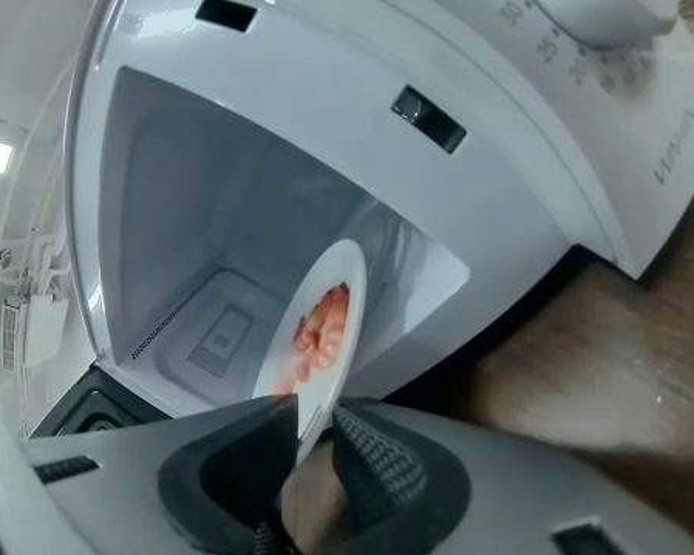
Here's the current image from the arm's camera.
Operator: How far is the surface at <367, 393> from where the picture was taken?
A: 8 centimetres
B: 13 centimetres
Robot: B: 13 centimetres
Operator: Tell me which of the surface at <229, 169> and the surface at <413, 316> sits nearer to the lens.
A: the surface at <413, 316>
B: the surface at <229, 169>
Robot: A: the surface at <413, 316>
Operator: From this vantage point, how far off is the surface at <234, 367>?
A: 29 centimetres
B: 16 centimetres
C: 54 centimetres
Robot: A: 29 centimetres
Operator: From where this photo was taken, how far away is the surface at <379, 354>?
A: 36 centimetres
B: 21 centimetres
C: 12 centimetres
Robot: C: 12 centimetres
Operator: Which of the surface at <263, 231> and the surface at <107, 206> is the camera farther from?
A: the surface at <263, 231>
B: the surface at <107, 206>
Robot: A: the surface at <263, 231>
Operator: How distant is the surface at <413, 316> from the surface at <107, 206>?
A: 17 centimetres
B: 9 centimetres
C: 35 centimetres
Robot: A: 17 centimetres
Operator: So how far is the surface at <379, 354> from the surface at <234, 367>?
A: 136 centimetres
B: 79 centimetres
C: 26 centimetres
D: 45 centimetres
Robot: C: 26 centimetres
